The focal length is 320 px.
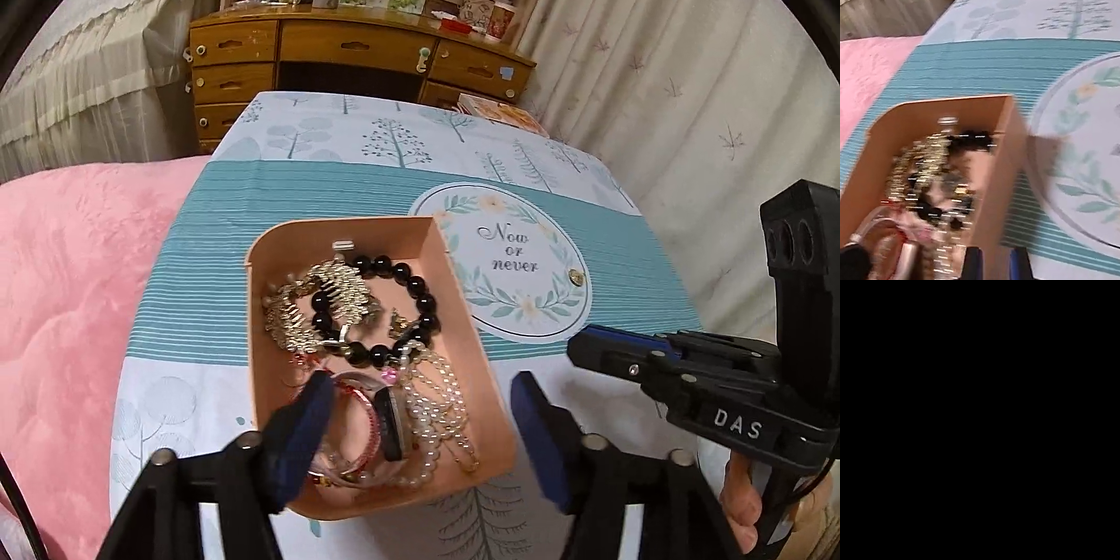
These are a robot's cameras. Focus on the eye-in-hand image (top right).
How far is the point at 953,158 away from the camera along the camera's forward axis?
0.272 metres

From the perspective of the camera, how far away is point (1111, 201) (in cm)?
19.8

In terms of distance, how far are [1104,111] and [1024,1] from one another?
9.39 inches

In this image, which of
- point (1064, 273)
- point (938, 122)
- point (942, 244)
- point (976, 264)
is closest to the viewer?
point (976, 264)

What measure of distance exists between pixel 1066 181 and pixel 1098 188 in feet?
0.081

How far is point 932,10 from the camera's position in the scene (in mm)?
1306

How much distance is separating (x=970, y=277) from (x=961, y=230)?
0.124 meters

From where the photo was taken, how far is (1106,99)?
25.3 cm

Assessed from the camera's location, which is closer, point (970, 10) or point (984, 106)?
point (984, 106)

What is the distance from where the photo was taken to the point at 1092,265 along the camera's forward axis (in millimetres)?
177

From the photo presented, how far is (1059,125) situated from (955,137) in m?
0.089

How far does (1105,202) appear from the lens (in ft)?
0.653

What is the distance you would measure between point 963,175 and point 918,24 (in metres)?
1.371

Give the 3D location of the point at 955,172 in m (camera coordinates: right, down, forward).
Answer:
(-0.020, 0.026, 0.248)

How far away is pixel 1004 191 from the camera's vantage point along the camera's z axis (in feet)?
0.705

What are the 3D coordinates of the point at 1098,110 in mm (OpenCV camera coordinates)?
(99, -26, 249)

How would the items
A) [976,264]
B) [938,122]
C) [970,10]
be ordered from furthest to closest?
[970,10]
[938,122]
[976,264]

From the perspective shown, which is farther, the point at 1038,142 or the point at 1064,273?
the point at 1038,142

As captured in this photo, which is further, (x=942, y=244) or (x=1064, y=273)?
(x=942, y=244)

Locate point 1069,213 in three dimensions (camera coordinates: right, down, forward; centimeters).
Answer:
(6.1, 5.0, 20.5)

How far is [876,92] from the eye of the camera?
0.648 meters

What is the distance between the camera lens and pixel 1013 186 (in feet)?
0.747

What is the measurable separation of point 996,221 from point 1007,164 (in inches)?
1.57
